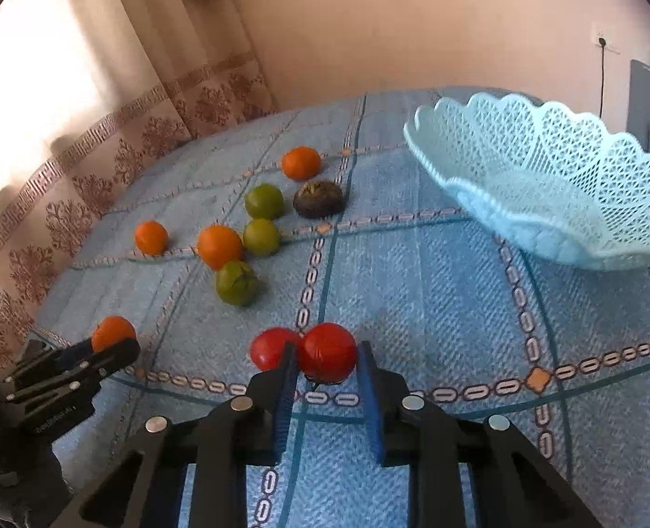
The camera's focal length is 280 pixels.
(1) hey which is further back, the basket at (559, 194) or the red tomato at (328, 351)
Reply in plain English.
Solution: The basket.
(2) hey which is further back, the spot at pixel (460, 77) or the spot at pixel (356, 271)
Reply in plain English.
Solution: The spot at pixel (460, 77).
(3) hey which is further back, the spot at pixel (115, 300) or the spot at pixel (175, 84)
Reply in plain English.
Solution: The spot at pixel (175, 84).
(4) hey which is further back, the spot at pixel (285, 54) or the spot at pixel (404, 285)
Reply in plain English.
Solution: The spot at pixel (285, 54).
